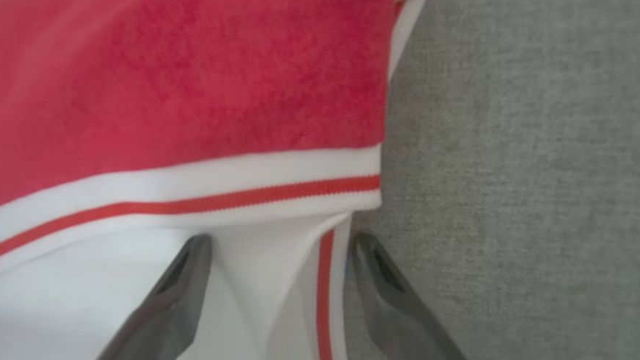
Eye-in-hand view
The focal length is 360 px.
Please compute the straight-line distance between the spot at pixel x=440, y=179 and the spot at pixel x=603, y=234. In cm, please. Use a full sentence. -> The segment joining the spot at pixel x=440, y=179 and the spot at pixel x=603, y=234 has a length of 3.8 centimeters.
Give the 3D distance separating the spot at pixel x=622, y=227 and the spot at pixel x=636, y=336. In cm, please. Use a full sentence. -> The direct distance between the spot at pixel x=622, y=227 and the spot at pixel x=636, y=336 works out to 2.7 centimeters.
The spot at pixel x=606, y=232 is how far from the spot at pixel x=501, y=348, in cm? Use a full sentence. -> The real-world distance between the spot at pixel x=501, y=348 and the spot at pixel x=606, y=232 is approximately 3.7 centimeters.
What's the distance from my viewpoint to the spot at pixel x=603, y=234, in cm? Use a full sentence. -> Relative to the camera, the spot at pixel x=603, y=234 sits at a depth of 8.5 centimeters.
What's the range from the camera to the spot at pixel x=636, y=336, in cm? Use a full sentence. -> The z-distance from the camera to the spot at pixel x=636, y=336 is 8.5 centimeters.
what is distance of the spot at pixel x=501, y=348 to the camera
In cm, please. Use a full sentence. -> The spot at pixel x=501, y=348 appears at a camera distance of 9.1 centimeters.
